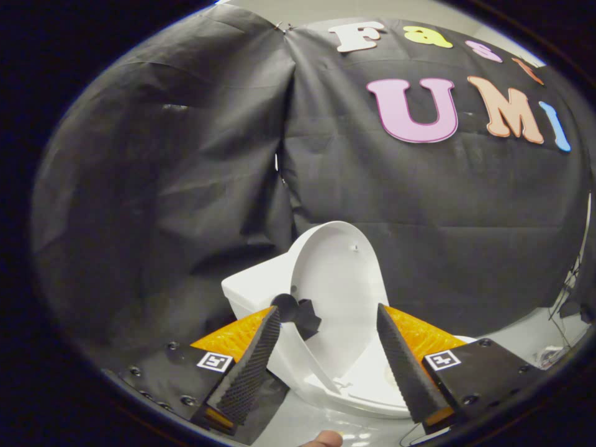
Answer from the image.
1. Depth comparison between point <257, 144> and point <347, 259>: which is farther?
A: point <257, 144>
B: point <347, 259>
A: point <257, 144>
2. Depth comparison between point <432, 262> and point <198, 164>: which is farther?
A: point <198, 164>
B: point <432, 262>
B: point <432, 262>
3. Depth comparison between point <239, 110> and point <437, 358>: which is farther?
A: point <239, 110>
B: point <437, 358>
A: point <239, 110>
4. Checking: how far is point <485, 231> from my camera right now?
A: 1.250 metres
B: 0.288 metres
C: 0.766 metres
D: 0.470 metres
D: 0.470 metres
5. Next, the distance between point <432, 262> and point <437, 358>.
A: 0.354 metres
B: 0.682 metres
B: 0.682 metres
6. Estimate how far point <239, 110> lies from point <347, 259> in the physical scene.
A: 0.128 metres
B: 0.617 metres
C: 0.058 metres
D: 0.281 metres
B: 0.617 metres
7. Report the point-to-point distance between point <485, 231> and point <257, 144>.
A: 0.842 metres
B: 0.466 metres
A: 0.842 metres
